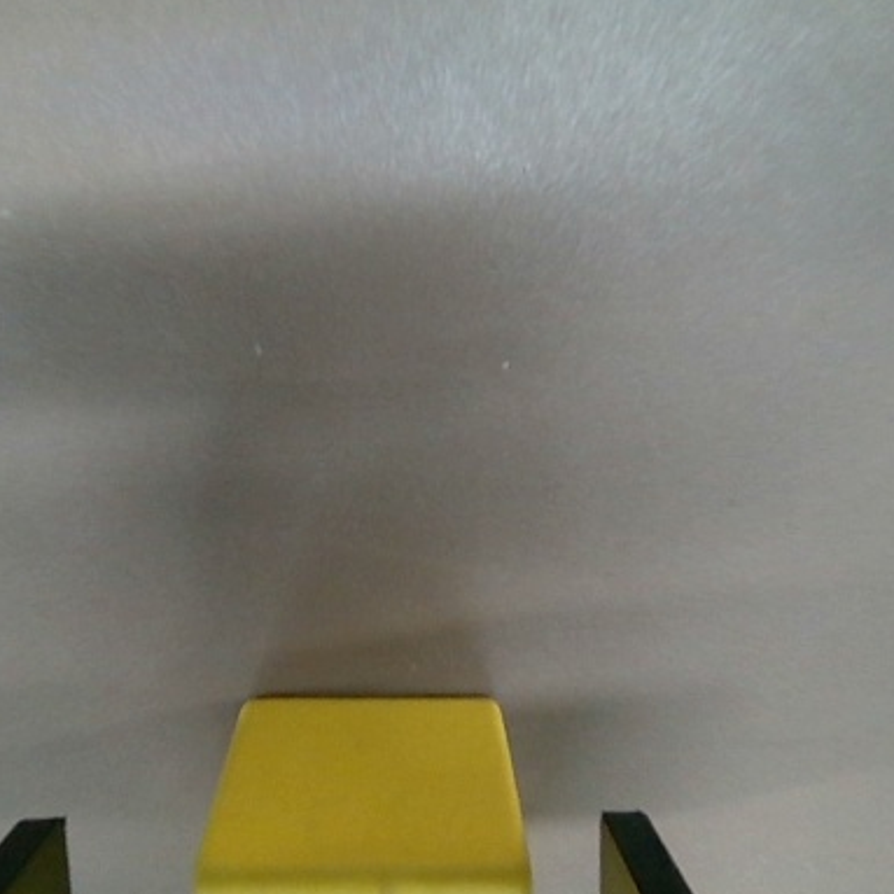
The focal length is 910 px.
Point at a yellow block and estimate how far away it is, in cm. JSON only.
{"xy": [365, 874], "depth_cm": 12.7}
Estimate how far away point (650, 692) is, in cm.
17.3
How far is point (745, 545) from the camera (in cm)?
16.3
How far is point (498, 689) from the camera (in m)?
0.174
